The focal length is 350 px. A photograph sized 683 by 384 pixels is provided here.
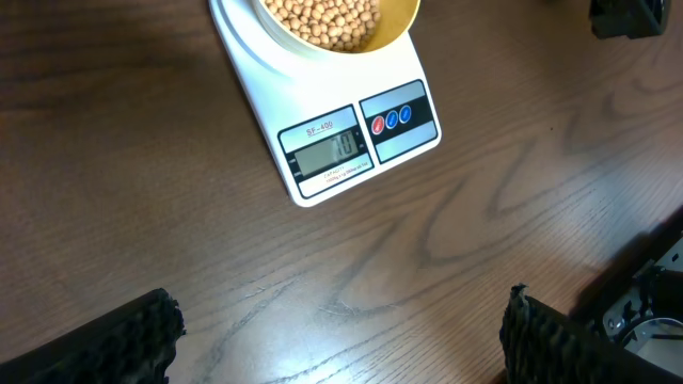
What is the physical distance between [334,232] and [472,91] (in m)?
0.206

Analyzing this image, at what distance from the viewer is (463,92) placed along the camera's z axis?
0.350 meters

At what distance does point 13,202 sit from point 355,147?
0.750ft

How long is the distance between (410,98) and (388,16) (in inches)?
2.77

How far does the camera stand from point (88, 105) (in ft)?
0.751

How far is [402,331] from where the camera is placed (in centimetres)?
31.0

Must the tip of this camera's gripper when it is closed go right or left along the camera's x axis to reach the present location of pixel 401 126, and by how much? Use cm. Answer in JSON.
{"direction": "right", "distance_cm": 5.0}

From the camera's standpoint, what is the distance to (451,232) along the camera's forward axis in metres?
0.336

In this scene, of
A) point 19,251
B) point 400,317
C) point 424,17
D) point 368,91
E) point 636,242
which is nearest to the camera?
point 19,251

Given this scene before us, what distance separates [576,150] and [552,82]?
0.087m

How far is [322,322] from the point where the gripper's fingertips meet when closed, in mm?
202

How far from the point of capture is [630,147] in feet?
1.481

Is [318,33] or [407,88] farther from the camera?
[407,88]

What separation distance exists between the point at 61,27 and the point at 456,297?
377 millimetres

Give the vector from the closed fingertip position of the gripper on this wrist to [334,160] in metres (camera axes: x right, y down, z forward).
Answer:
(-0.007, -0.059, 0.179)

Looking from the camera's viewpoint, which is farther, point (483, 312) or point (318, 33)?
point (483, 312)

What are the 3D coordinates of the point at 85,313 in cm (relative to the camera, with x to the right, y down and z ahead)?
(-16.8, 7.9, 22.3)

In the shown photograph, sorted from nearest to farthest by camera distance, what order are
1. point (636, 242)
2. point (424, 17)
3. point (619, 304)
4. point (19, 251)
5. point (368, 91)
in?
point (19, 251) → point (368, 91) → point (424, 17) → point (619, 304) → point (636, 242)

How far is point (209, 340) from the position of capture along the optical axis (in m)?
0.250

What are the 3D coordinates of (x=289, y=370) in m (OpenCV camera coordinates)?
(-0.043, 0.140, 0.271)

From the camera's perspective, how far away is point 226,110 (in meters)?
0.262

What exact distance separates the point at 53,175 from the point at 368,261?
9.20 inches

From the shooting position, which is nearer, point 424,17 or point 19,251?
point 19,251

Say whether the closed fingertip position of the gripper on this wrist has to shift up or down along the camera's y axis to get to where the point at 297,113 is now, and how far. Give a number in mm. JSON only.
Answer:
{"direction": "up", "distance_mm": 93}

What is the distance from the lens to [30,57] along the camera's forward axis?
219 millimetres

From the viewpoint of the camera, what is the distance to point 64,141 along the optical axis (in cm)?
22.3

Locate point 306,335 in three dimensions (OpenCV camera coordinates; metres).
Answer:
(-0.031, 0.115, 0.277)
